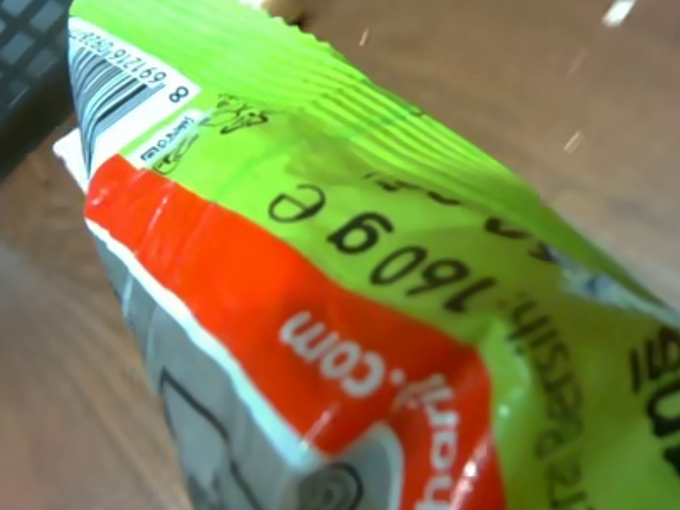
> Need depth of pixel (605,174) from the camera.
287 mm.
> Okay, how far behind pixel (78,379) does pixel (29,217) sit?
83 mm.
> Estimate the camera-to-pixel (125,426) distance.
381 mm.
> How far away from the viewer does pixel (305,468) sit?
66 mm.
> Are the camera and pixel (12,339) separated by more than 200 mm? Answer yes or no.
Yes.
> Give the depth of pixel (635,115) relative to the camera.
288 mm.
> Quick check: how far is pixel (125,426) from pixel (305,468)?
356 mm.
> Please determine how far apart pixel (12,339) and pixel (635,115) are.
483 mm.
